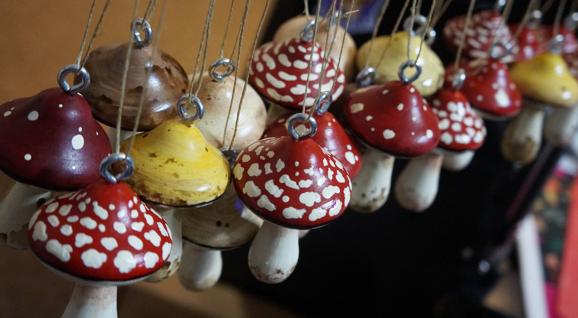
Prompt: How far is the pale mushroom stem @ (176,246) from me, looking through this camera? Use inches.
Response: I'd estimate 15.0 inches.

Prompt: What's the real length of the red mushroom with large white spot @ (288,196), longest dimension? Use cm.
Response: Estimated 7.6 centimetres.

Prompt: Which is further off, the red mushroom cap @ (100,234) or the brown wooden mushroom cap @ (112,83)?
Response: It would be the brown wooden mushroom cap.

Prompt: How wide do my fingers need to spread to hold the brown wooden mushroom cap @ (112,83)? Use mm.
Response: I'd put it at 49 millimetres.

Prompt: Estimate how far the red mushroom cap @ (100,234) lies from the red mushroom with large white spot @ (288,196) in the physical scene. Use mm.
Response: roughly 84 millimetres

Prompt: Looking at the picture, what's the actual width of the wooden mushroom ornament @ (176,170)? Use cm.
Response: Looks like 4.2 centimetres.

